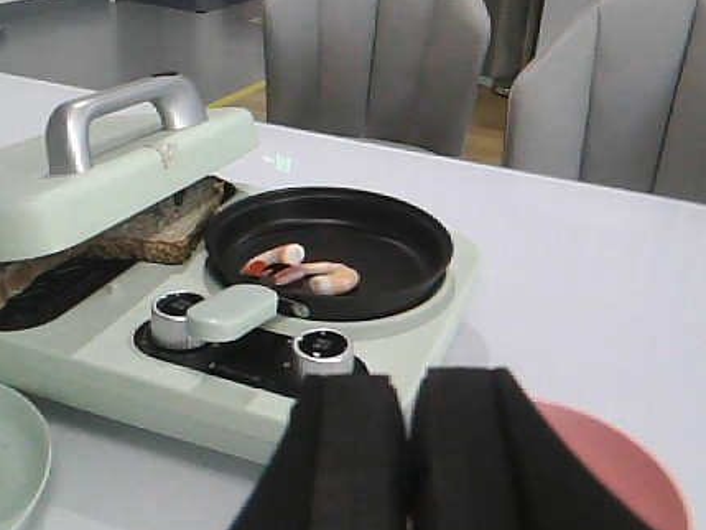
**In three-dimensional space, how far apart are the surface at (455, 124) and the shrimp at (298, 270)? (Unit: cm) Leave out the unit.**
127.5

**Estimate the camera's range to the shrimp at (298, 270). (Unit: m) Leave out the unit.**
0.528

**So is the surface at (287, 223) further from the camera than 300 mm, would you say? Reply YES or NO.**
YES

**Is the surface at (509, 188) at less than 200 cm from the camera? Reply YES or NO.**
YES

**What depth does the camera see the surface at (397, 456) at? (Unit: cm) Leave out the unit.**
9.8

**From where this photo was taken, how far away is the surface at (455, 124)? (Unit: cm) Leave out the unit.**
173.7

